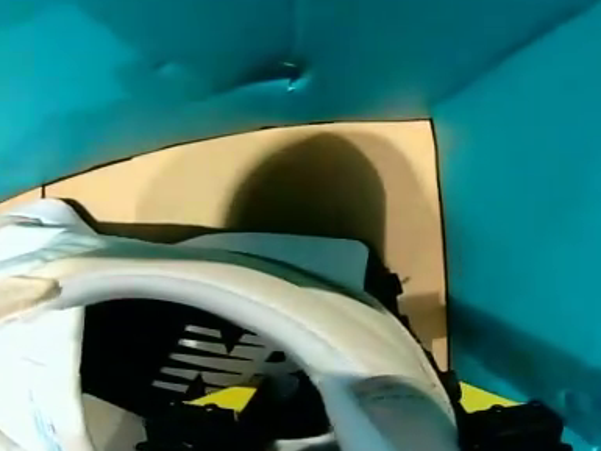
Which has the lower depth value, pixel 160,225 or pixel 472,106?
Pixel 472,106
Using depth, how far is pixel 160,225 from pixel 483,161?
Around 0.140m
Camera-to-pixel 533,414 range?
Around 0.059m
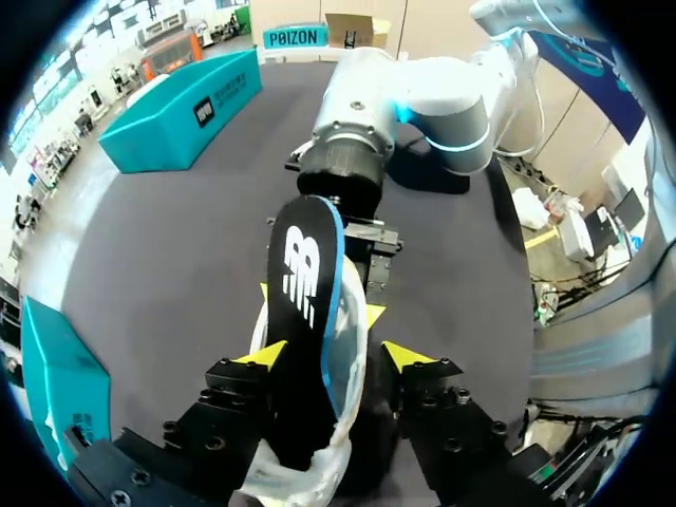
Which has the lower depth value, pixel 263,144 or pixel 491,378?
Pixel 491,378
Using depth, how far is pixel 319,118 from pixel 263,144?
Around 0.204m
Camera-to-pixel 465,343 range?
Around 0.233m
